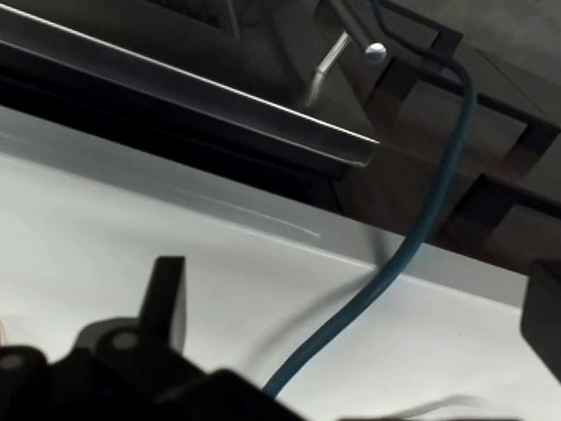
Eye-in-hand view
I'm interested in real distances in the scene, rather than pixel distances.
From pixel column 314, row 254 to pixel column 192, row 238 it is 6.2 cm.
From the viewpoint of this photo, pixel column 13, row 128 is 27.2 cm away.
Pixel column 520, row 238 appears at a camera distance of 48.5 cm.
From the viewpoint of this photo, pixel column 314, row 254 is 31.7 cm away.
